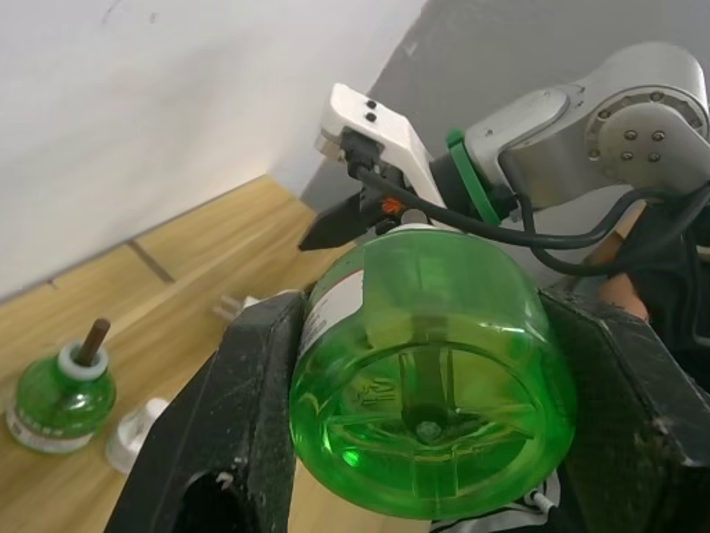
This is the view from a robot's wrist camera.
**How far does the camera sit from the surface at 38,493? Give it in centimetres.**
26.7 centimetres.

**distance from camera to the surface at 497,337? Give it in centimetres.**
7.4 centimetres.

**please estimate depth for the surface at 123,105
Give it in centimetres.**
28.8 centimetres.

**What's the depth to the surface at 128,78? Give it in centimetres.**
27.5 centimetres.

